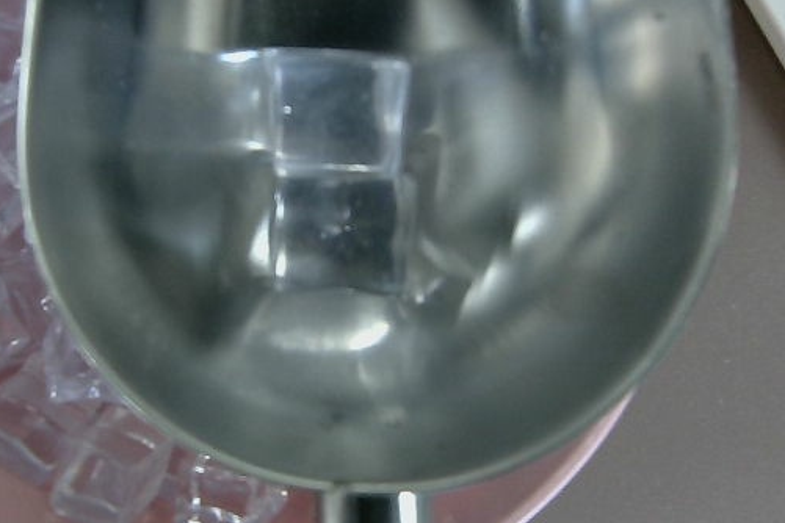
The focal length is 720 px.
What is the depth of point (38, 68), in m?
0.103
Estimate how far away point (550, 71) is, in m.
0.114
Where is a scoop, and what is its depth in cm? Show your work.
Location: (378, 166)
Opposite edges: (46, 272), (704, 272)
Apparent size = 704 - 46 = 658 px
True size ~ 9.3 cm
Distance = focal length * true size / apparent size = 720 * 9.3 / 658 = 10.2 cm
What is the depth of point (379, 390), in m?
0.102
